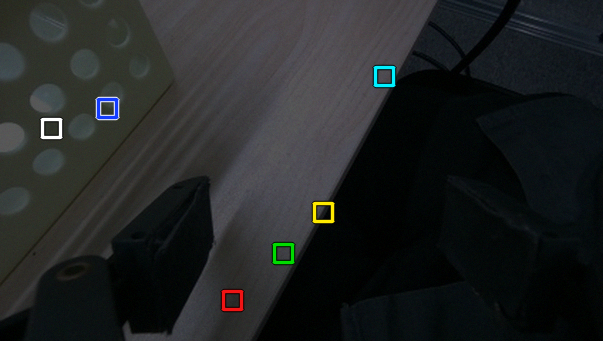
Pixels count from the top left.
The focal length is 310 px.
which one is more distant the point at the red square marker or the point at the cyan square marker the point at the cyan square marker
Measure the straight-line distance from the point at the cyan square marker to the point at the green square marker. 9 cm
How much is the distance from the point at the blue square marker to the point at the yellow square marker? 9 cm
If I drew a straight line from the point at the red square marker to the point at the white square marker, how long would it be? 8 cm
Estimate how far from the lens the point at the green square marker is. 11 cm
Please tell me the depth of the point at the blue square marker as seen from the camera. 12 cm
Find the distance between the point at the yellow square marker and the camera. 12 cm
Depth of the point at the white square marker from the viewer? 10 cm
